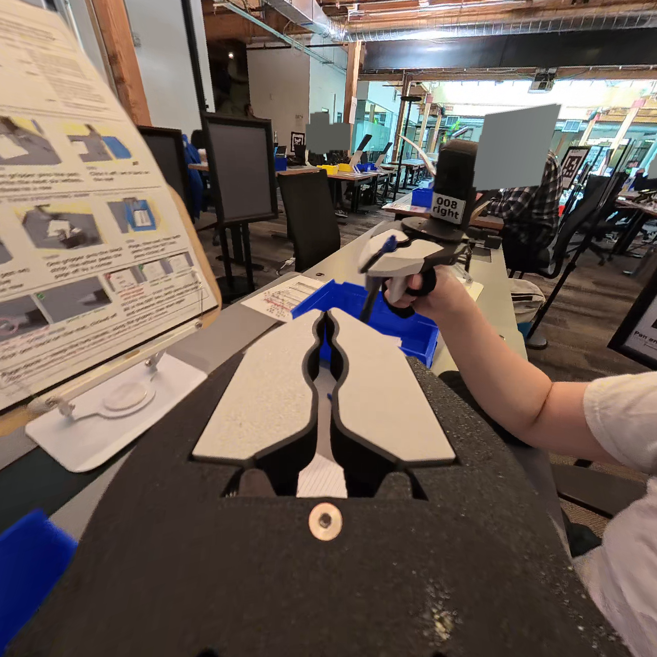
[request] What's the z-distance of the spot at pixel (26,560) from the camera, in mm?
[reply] 244 millimetres
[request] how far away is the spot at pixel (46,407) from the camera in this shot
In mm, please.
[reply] 293 millimetres
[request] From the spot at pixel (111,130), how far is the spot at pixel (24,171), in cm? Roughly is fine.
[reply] 12 centimetres
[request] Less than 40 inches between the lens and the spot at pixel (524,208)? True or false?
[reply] false
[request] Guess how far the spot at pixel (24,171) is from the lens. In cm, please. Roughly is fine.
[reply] 29 centimetres
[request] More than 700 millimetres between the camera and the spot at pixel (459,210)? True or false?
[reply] false
